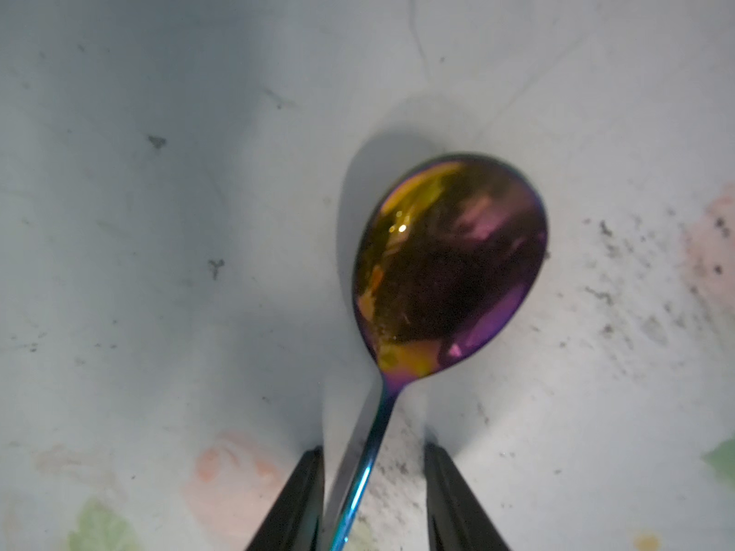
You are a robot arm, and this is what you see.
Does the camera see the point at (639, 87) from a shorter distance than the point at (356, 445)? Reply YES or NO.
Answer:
YES.
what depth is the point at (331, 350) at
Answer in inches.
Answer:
The distance between the lens and the point at (331, 350) is 3.5 in.
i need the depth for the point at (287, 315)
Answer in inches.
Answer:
Judging by eye, the point at (287, 315) is 3.4 in from the camera.
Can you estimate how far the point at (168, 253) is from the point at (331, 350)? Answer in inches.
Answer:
The Euclidean distance from the point at (331, 350) to the point at (168, 253) measures 2.0 in.
